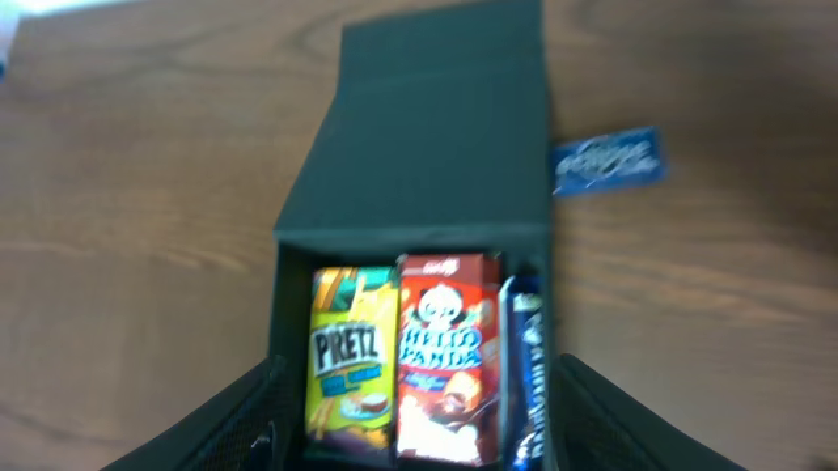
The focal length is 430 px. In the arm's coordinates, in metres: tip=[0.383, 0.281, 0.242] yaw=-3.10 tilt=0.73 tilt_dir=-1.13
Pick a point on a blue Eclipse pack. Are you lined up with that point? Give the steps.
Blue Eclipse pack: pixel (612, 161)
Where the gripper would land, going straight down: (518, 353)
Offset right in the image ≈ 0.073 m
Offset up in the image ≈ 0.137 m
Image right, in the arm's axes = (cos(yaw), sin(yaw)) = (cos(-3.10), sin(-3.10)) = (-0.999, -0.042)
Image up, in the arm's axes = (-sin(yaw), cos(yaw)) = (0.042, -0.999)
Move = offset right × image right + offset up × image up = 0.073 × (-0.999, -0.042) + 0.137 × (0.042, -0.999) = (-0.067, -0.140) m
New position = tip + move = (0.383, 0.281) + (-0.067, -0.140) = (0.316, 0.141) m
Length of the move = √((-0.067)² + (-0.140)²) = 0.155 m
Lined up (within 0.02 m)? 0.155 ≥ 0.02, so no
